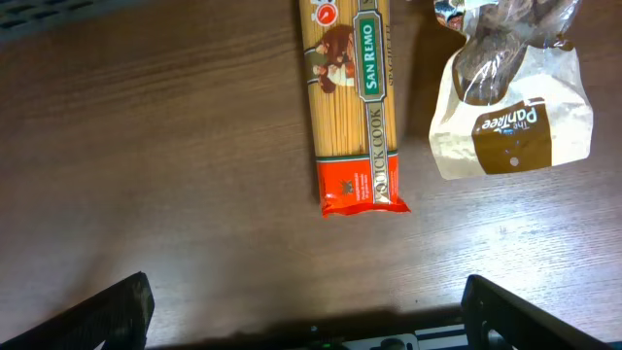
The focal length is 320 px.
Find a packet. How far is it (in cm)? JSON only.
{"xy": [512, 121], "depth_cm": 29.7}
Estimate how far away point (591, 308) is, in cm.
33.9
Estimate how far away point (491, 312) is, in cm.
8.0
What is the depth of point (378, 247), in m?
0.355
